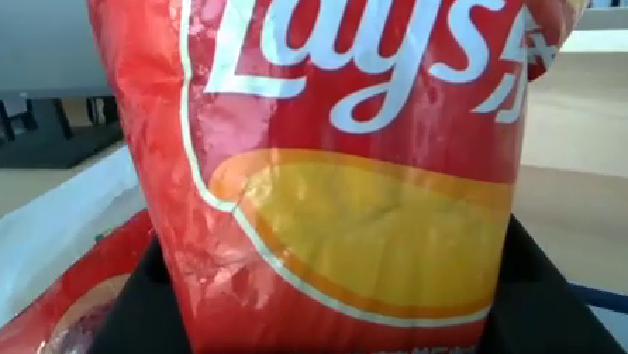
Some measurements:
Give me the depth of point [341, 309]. The camera is 6.8 cm from point [341, 309].
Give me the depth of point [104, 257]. The camera is 10.9 cm from point [104, 257].
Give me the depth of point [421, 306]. The camera is 7.0 cm from point [421, 306].
